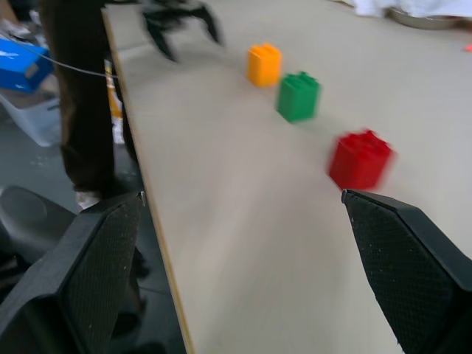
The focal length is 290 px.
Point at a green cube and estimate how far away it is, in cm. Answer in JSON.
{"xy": [299, 92], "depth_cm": 28.1}
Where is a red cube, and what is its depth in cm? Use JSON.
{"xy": [363, 155], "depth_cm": 20.5}
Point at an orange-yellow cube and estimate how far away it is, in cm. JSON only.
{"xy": [264, 58], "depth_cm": 34.1}
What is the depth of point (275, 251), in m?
0.19
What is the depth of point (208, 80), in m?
0.37
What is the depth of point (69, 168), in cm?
104.0
